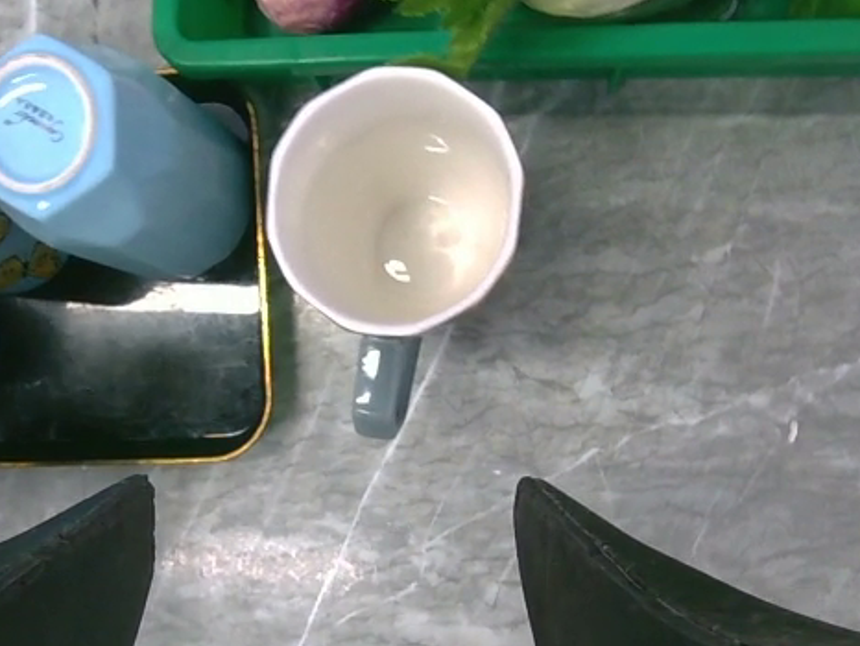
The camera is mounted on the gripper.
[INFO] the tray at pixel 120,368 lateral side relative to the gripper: left
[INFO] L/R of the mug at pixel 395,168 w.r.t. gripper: right
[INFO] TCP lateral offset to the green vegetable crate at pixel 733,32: 5 inches to the right
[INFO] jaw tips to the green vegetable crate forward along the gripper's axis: 7 inches
